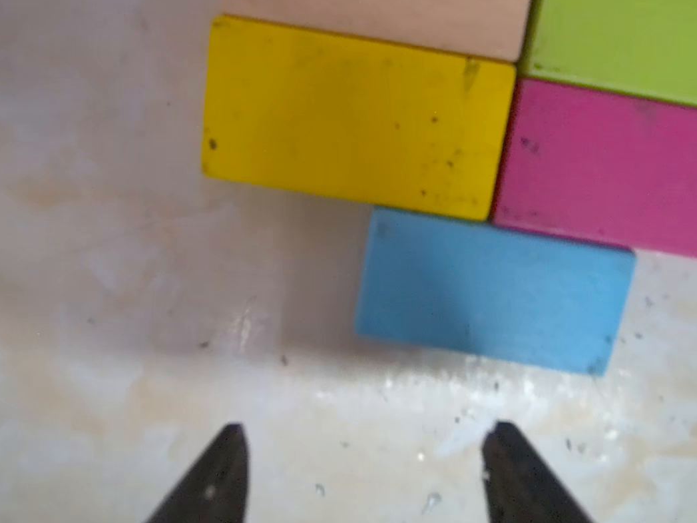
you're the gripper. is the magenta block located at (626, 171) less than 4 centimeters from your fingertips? no
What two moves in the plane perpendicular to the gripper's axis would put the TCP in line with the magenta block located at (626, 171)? right 5.4 centimeters, then up 5.0 centimeters
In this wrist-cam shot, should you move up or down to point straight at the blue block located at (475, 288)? up
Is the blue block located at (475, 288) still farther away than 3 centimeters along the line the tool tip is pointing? no
